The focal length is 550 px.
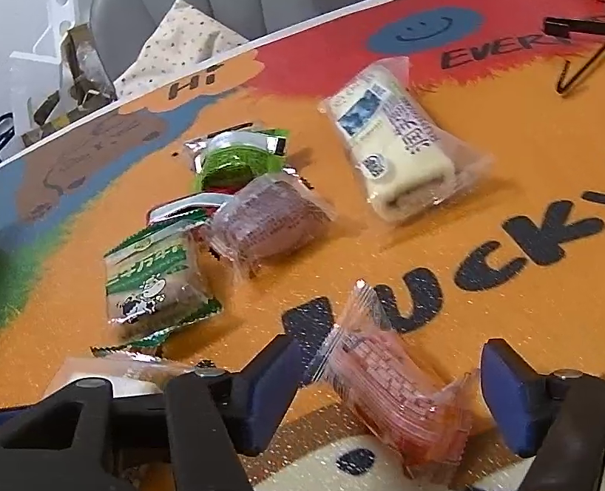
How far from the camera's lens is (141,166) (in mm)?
406

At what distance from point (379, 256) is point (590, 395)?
0.16 m

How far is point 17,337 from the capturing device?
0.30 meters

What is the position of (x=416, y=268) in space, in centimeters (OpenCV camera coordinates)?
(4.7, 0.9, 22.6)

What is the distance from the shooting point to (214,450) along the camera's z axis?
7.4cm

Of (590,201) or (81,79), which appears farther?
(81,79)

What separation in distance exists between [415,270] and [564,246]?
62 millimetres

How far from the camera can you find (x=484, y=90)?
312 millimetres

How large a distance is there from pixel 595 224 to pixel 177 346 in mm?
188

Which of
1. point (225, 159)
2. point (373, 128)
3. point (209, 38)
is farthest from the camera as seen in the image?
point (209, 38)

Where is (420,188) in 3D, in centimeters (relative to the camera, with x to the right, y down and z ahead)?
(5.1, -2.5, 23.6)

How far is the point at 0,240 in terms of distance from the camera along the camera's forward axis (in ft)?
1.36

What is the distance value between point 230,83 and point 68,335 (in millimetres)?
274

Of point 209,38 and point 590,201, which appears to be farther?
point 209,38

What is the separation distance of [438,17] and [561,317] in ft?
1.08

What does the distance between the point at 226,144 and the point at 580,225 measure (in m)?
0.19

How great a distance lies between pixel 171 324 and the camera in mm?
237

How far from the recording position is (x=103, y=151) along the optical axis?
1.531 ft

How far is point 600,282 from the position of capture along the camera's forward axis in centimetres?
18.3

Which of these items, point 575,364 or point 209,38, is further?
point 209,38

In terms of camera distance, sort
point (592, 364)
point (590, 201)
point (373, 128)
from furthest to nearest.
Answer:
point (373, 128), point (590, 201), point (592, 364)

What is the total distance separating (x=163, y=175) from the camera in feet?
1.24

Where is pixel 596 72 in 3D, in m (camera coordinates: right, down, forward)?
(0.173, -0.103, 0.286)
